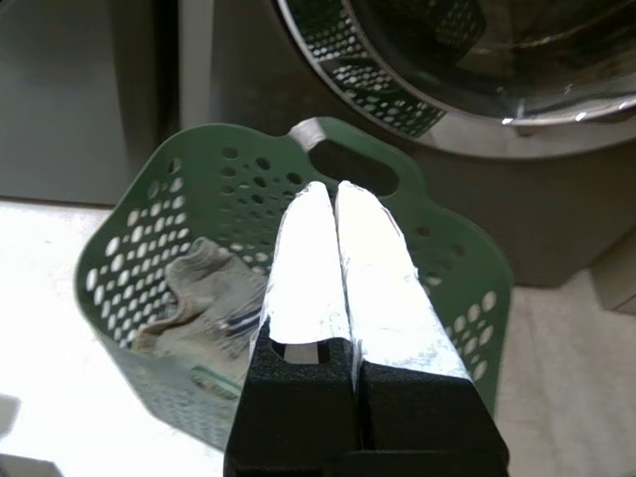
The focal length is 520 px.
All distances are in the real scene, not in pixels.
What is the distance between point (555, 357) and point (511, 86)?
486 millimetres

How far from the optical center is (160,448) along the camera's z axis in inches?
26.09

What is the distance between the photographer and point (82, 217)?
81.5cm

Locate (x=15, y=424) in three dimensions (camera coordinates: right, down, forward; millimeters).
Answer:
(-377, 231, 640)

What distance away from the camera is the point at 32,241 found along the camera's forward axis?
774mm

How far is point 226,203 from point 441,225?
0.858 ft

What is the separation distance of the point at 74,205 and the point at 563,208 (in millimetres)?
727

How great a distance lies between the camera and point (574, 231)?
0.786 metres

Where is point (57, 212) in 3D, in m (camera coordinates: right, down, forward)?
(-0.413, -0.042, 0.810)

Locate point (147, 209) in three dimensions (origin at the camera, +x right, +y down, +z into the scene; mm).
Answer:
(-180, -31, 542)

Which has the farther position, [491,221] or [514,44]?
[491,221]

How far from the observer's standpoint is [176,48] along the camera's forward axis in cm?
62.2

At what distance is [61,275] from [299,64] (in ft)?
1.562

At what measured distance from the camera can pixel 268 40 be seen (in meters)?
0.533

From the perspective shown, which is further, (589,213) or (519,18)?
(589,213)

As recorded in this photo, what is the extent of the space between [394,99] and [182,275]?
33.4 centimetres

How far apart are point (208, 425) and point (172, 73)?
42.7 centimetres

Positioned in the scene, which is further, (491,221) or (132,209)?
(491,221)

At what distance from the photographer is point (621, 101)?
1.836ft

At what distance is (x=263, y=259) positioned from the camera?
0.718m

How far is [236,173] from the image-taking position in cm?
61.1
